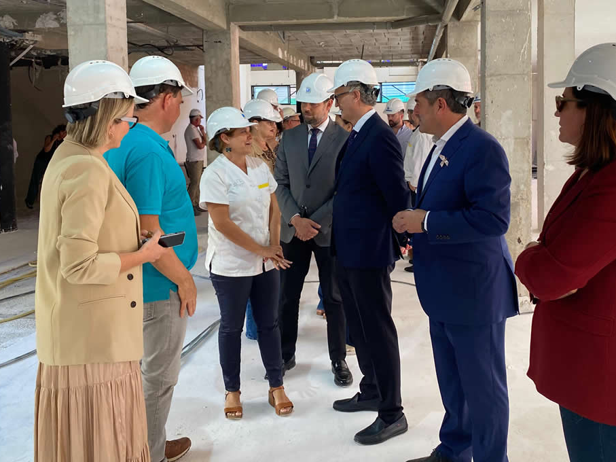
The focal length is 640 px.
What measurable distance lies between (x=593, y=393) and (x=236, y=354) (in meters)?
2.30

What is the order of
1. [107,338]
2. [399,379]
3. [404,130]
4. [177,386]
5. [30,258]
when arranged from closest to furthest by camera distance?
[107,338]
[399,379]
[177,386]
[404,130]
[30,258]

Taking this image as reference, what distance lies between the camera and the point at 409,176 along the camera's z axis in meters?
6.94

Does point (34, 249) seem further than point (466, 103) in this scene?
Yes

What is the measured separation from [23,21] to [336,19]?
5.51 meters

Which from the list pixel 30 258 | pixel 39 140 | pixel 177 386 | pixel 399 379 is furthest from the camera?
pixel 39 140

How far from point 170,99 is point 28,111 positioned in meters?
14.3

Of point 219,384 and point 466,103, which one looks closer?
point 466,103

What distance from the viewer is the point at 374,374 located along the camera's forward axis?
3767 mm

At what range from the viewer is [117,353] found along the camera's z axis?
2251mm

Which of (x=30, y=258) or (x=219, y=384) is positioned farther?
(x=30, y=258)

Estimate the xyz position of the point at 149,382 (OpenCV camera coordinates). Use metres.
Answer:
(-0.73, 0.69, 2.98)

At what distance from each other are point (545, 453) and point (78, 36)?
5.04 meters

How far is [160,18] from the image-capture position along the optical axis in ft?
37.7

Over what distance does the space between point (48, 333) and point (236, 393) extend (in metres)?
1.79

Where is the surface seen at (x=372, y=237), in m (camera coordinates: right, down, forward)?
(0.34, 0.03, 3.37)

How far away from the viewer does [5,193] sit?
11.2 metres

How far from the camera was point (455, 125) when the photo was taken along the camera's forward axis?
2.72 m

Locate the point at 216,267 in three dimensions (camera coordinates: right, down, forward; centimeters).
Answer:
(-51, 21, 365)

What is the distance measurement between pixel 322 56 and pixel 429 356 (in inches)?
662

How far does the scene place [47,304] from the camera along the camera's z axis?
2210 mm

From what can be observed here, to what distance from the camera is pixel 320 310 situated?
5.90m

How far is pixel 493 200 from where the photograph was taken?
2.51 metres
